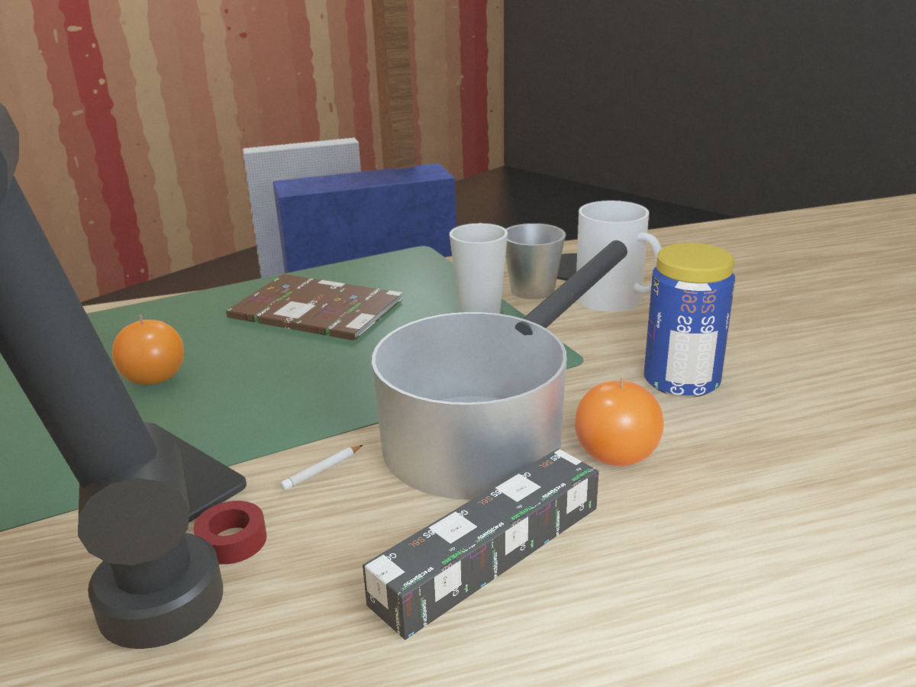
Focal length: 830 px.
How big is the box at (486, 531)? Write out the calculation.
Real span ≈ 20.6 cm
Opposite edges: (372, 610), (586, 464)
Span in pixels = sqrt((586 - 372)^2 + (610 - 464)^2) = 259 px
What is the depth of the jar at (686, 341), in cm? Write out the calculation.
Real span ≈ 15.1 cm
Opposite edges: (681, 396), (697, 243)
Span in pixels = sqrt((697 - 681)^2 + (396 - 243)^2) = 154 px
Distance = focal length * real span / span in pixels = 830 * 15.1 / 154 = 81.4 cm
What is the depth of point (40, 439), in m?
0.798
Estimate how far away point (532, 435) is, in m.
0.687
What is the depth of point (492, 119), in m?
4.912
